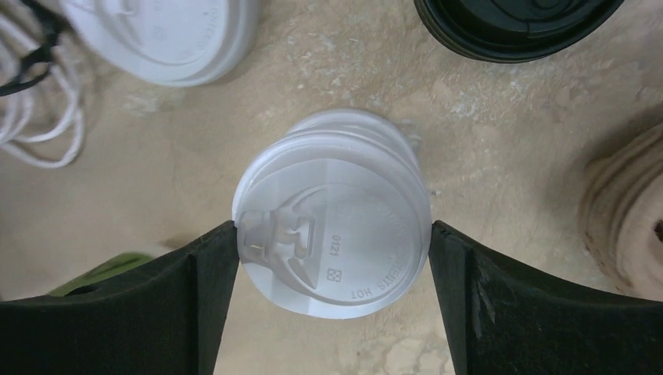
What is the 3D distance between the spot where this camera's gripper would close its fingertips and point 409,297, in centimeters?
11.9

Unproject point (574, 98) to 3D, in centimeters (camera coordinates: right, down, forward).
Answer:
(12.3, -4.9, 17.5)

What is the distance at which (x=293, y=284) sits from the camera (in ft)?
0.475

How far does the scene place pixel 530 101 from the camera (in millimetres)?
179

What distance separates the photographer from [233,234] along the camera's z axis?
0.138 metres

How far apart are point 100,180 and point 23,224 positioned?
9.2 centimetres

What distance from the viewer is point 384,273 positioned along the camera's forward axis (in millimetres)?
138

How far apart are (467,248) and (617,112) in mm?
138

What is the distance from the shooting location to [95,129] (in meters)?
0.223

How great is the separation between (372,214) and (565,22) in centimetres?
10.4

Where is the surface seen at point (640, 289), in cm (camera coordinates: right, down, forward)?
(11.9, 3.8, 13.1)

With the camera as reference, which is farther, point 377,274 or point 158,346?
point 377,274

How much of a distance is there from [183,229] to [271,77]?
0.129 m

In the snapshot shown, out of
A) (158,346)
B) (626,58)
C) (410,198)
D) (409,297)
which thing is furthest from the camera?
(409,297)

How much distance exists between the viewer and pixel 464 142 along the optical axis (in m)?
0.192

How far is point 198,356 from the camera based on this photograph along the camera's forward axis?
10.4 centimetres

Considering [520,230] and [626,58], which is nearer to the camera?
[626,58]

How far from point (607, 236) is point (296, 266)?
12.6 centimetres

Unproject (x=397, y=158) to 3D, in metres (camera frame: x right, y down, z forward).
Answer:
(0.023, -0.013, 0.129)

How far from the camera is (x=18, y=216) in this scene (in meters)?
0.263

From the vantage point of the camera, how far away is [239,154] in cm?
21.5

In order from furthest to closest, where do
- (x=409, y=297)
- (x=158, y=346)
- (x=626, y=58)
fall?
(x=409, y=297) > (x=626, y=58) > (x=158, y=346)

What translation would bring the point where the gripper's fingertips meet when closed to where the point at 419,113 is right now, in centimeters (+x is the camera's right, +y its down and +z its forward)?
(4.7, -6.0, 4.0)

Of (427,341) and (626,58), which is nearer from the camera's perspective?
(626,58)

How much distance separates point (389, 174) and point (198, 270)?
7.2cm

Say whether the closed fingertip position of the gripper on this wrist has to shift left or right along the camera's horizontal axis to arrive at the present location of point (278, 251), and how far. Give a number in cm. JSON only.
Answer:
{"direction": "left", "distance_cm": 2.3}

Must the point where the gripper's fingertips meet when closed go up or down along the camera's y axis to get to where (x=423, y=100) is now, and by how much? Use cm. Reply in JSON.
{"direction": "up", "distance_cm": 6.6}
